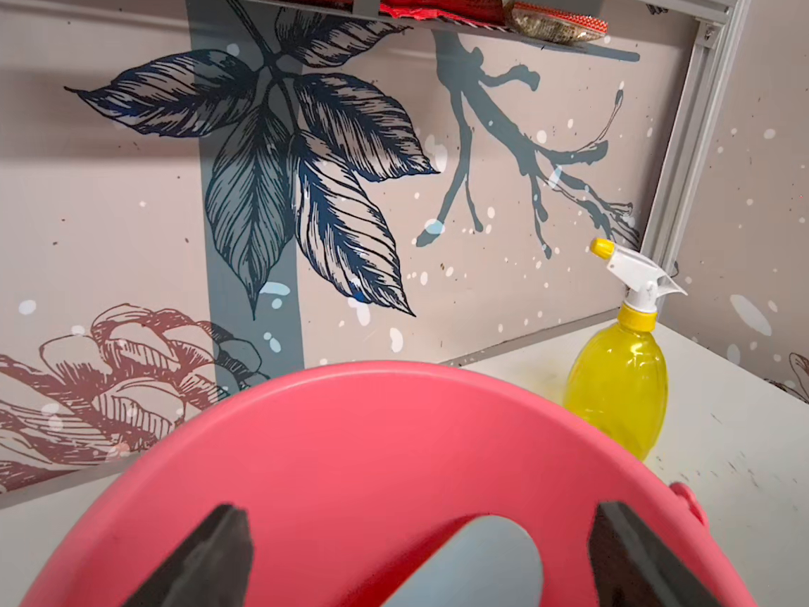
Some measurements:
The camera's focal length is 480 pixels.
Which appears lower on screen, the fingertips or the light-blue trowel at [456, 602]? the light-blue trowel at [456, 602]
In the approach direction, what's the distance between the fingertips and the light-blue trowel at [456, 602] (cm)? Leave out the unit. 6.9
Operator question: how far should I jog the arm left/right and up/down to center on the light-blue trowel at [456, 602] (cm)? right: 1.6 and down: 15.3
